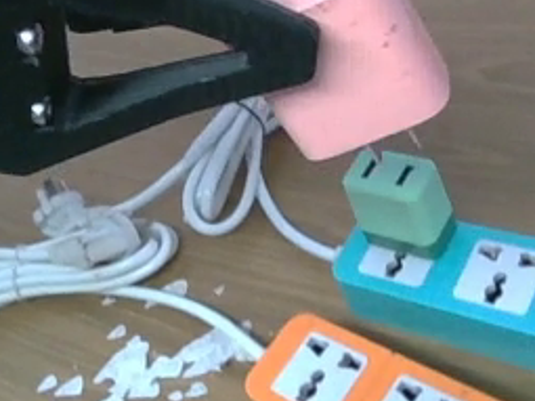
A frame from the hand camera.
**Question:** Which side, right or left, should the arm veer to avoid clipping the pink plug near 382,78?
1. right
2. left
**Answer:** 2. left

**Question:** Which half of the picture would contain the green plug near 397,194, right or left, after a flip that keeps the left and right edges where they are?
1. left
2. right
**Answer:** 2. right

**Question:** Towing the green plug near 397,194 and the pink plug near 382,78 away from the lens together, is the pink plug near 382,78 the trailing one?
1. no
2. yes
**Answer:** 2. yes

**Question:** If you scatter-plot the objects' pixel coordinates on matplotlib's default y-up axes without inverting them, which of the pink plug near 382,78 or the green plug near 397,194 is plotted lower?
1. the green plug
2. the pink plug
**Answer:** 2. the pink plug

